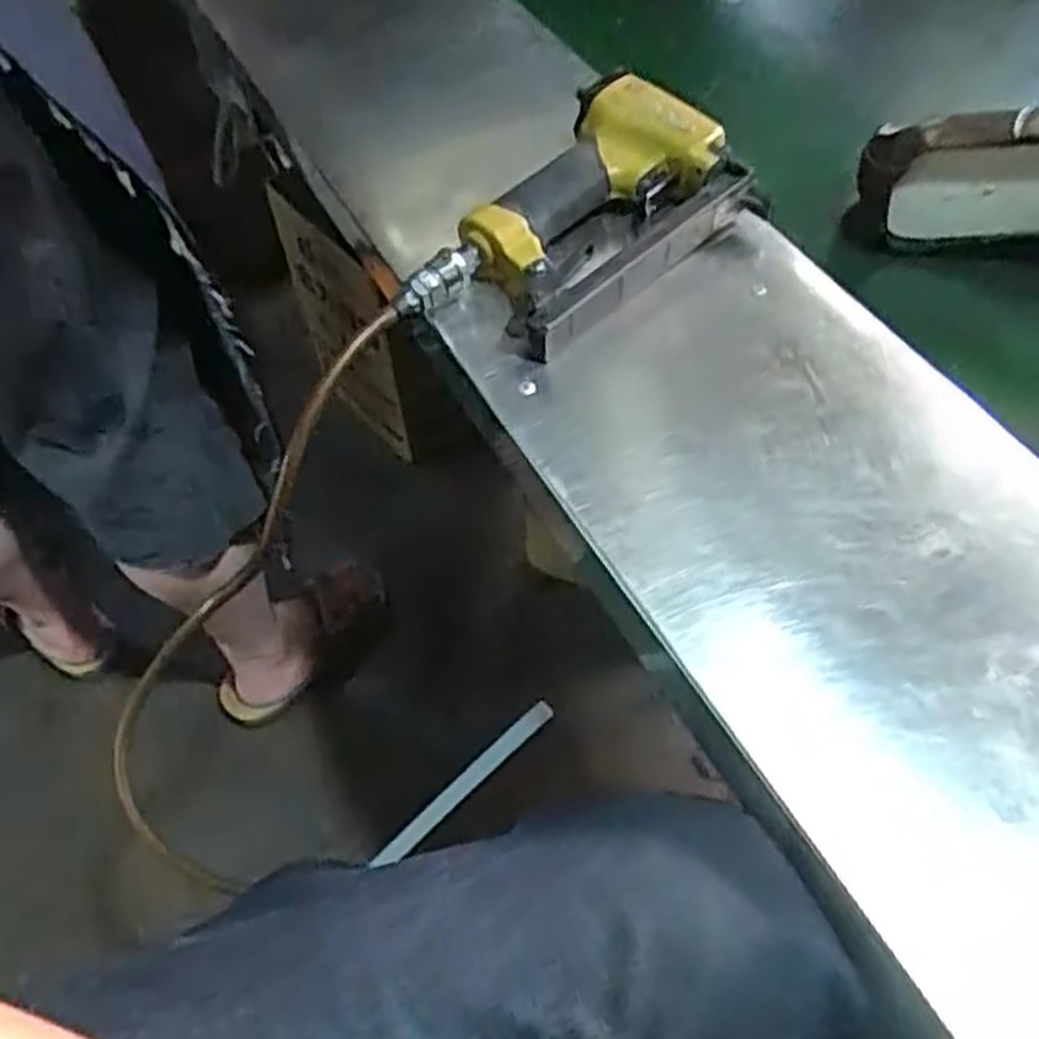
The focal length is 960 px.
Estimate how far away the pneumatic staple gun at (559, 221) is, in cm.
57.4
